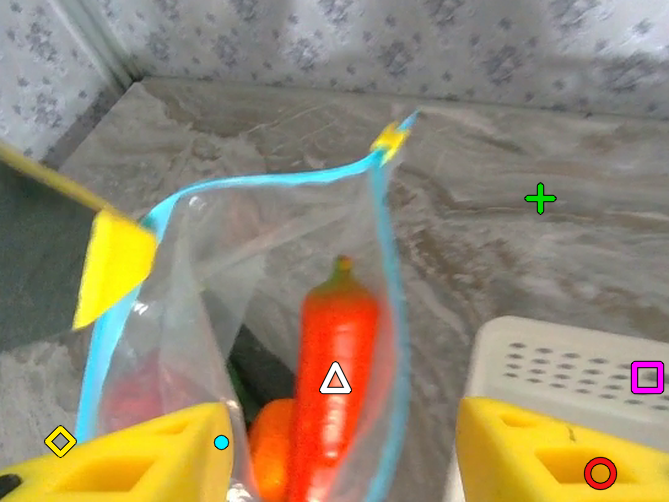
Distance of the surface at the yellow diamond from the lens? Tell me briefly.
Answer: Close to 39.4cm.
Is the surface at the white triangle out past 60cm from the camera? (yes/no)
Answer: no
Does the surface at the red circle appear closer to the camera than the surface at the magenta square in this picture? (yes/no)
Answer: yes
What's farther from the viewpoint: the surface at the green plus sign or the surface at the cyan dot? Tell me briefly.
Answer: The surface at the green plus sign is more distant.
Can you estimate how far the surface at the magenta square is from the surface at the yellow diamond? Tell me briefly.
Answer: It's about 43.0cm.
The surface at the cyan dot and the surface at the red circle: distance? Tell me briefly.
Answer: It's about 6.3cm.
